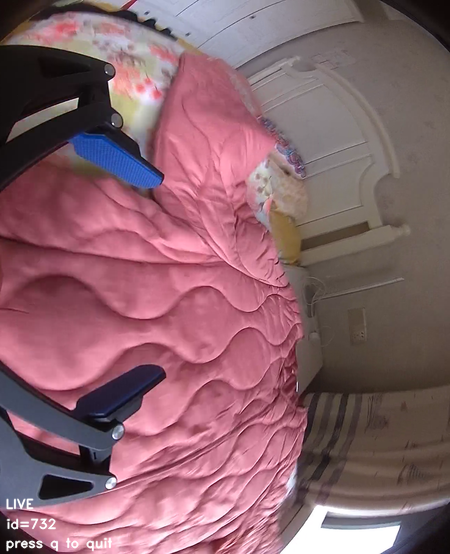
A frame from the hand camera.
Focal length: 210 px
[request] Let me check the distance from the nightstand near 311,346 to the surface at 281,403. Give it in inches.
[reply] 25.6 inches
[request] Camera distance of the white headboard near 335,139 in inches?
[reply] 33.3 inches
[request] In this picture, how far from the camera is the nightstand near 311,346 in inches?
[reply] 33.6 inches
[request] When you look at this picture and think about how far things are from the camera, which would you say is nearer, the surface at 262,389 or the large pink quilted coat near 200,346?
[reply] the large pink quilted coat near 200,346
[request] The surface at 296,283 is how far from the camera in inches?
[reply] 33.6 inches
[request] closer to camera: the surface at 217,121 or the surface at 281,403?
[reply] the surface at 217,121
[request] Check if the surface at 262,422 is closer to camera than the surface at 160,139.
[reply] no
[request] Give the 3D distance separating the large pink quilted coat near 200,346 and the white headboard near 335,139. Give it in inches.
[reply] 47.4 inches
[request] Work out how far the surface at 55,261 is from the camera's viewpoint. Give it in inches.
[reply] 4.5 inches
